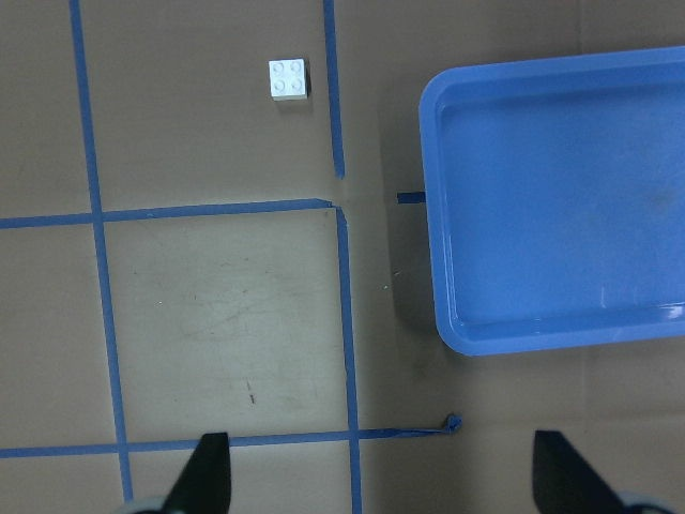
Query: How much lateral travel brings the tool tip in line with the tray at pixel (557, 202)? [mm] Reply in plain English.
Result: Seen from the wrist camera, the tray at pixel (557, 202) is offset from the fingertips by 193mm right.
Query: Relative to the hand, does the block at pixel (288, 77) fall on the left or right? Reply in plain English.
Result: The side of the gripper that the block at pixel (288, 77) is on is the left.
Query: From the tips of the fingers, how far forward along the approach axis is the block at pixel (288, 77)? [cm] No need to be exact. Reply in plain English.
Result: The fingertips would draw even with the block at pixel (288, 77) after a forward move of 32cm.
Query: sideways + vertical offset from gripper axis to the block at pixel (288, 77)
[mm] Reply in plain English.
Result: The sideways and vertical offset from the gripper's axis to the block at pixel (288, 77) is 68mm left and 190mm up.
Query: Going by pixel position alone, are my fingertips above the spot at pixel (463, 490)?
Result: Yes.
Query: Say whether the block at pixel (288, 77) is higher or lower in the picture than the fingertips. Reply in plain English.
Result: In the picture, the block at pixel (288, 77) appears higher than the fingertips.
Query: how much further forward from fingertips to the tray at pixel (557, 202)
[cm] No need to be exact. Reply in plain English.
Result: Ignoring sideways offset, the tray at pixel (557, 202) is ahead of the fingertips along the tool axis by 34cm.
